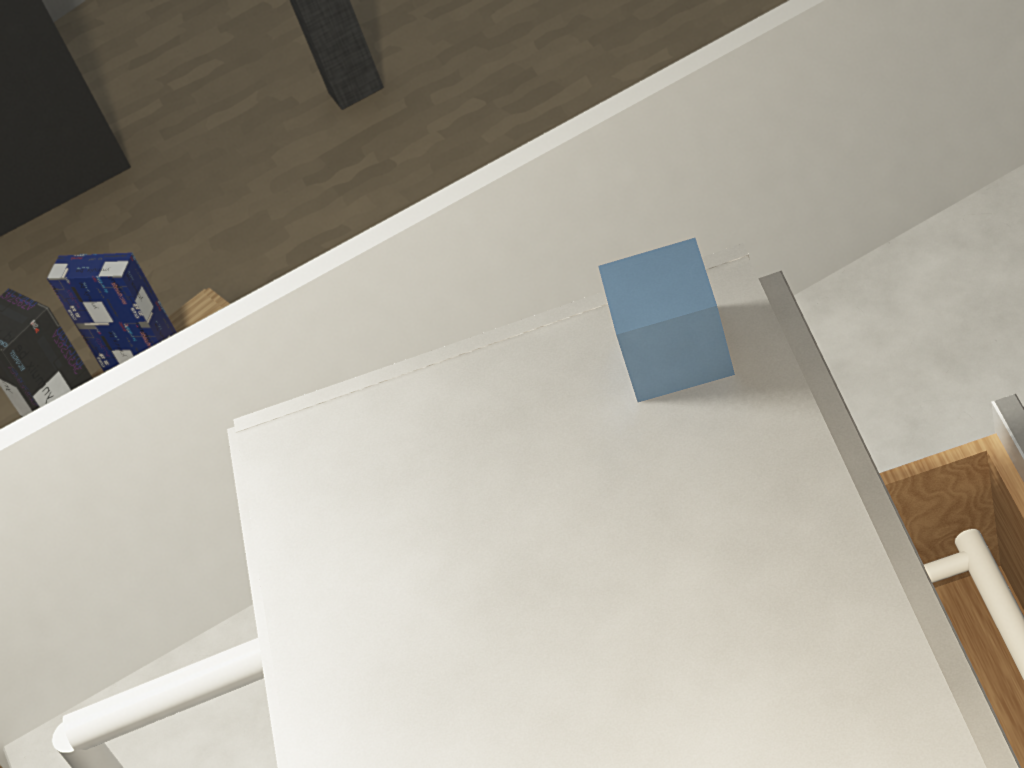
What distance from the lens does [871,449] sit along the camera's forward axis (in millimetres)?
1542

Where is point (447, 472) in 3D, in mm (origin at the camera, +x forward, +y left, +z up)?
(765, 26, -35)

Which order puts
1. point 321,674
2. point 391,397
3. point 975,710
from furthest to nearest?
point 391,397, point 321,674, point 975,710

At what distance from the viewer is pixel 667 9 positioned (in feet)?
11.49

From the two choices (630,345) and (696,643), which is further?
(630,345)

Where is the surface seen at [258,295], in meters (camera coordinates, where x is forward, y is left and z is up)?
(1.428, 0.190, 0.066)

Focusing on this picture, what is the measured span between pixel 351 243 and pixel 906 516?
0.63m

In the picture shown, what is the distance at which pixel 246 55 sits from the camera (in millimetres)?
3751

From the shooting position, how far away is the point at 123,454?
1.44 m

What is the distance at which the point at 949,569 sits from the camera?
751 mm

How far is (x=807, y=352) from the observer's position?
0.77 metres

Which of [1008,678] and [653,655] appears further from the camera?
[1008,678]

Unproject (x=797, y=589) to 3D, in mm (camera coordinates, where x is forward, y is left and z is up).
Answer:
(684, -102, -74)

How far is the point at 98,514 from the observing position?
4.809 ft

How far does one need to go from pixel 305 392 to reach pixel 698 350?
0.78m

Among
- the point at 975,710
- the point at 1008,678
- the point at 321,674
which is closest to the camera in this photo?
the point at 975,710

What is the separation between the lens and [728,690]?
2.177 ft

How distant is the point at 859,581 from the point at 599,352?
0.16 metres

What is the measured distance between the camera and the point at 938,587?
0.97m

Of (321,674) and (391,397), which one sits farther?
(391,397)

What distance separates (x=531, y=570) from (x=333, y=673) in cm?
8.3

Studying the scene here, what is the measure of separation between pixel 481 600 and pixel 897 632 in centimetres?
15.5

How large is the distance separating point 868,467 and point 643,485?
8.6 cm
